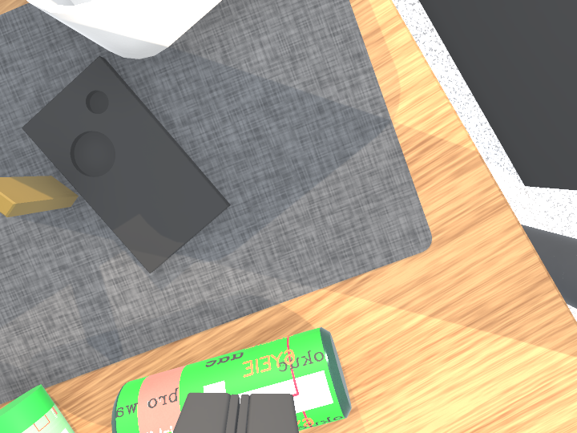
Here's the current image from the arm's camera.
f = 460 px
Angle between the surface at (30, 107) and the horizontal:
0°
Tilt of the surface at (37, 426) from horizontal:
59°
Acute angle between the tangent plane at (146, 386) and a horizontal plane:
74°
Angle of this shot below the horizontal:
84°
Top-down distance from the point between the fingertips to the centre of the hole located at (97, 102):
15 cm
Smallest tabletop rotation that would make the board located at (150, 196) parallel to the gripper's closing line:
49°
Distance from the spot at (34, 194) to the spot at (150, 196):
6 cm
